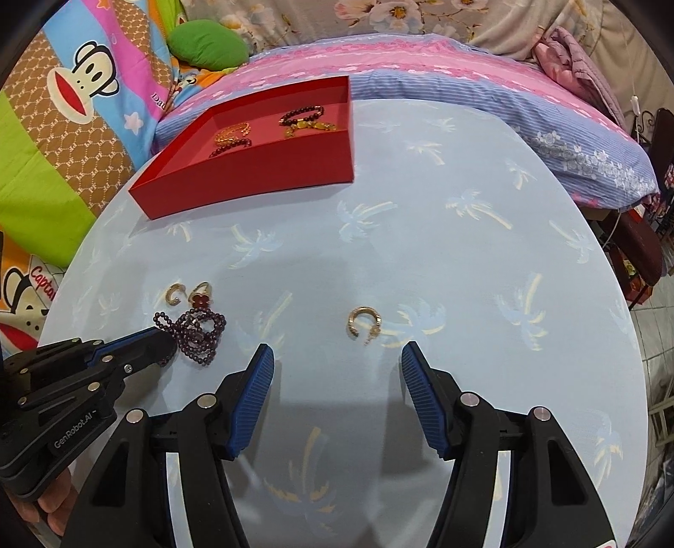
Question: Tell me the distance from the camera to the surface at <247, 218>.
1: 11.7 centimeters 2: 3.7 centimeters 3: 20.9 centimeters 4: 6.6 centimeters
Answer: 3

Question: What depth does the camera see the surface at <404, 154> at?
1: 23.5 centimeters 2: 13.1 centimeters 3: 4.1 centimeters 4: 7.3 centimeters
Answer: 1

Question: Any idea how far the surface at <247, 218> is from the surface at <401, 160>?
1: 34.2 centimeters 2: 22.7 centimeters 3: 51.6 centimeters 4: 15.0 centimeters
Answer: 4

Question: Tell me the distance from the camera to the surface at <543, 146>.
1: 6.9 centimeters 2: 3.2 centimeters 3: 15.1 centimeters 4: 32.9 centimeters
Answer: 4

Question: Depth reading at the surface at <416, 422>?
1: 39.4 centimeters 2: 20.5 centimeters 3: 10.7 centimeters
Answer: 3

